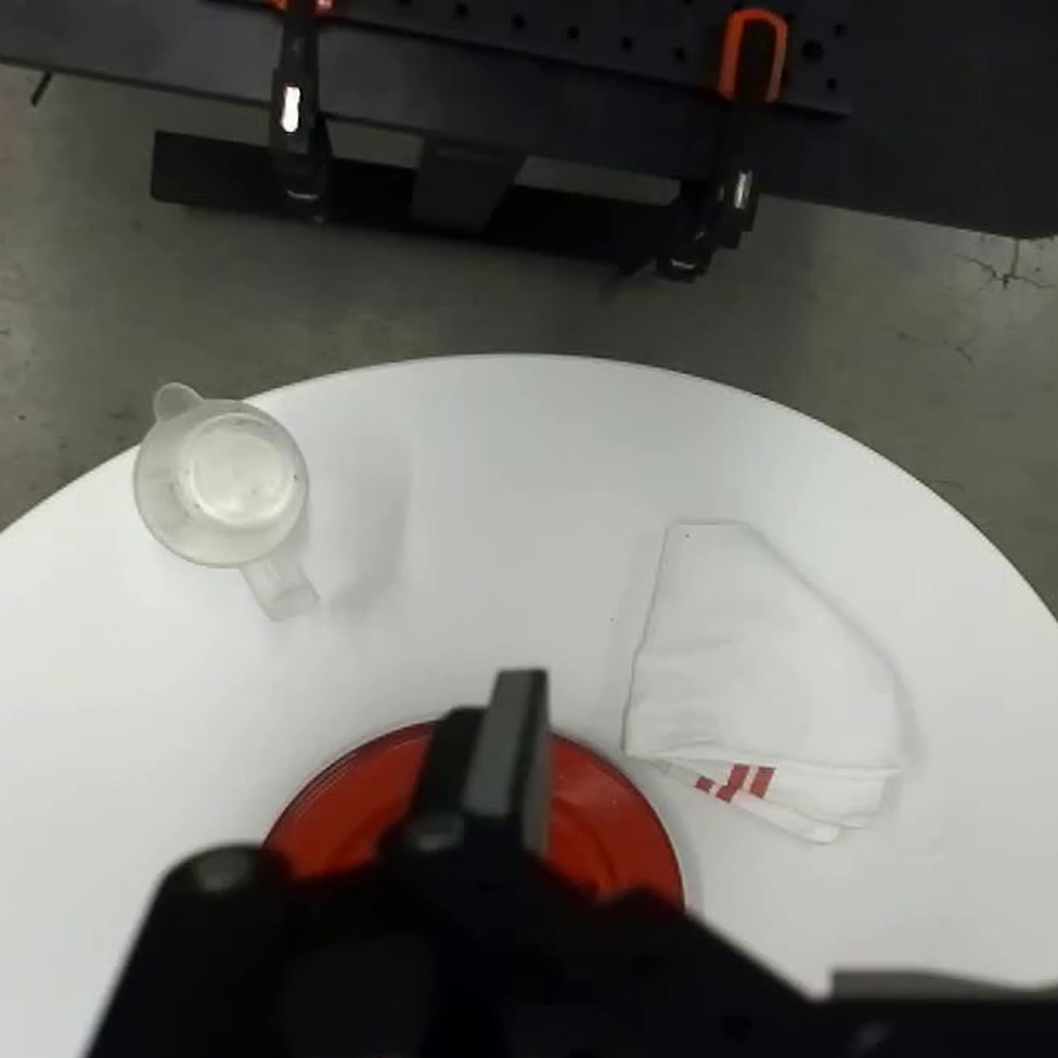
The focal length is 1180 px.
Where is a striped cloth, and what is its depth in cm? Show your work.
Pixel: (764, 661)
Edges: (718, 798), (816, 588)
Apparent size = sqrt((816 - 718)^2 + (798 - 588)^2) = 232 px
True size ≈ 14.7 cm
Depth = focal length * true size / apparent size = 1180 * 14.7 / 232 = 74.8 cm
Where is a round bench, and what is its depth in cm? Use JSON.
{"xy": [517, 458], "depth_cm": 69.8}
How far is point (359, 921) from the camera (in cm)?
11.0
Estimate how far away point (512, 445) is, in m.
0.696
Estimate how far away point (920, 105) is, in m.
0.596
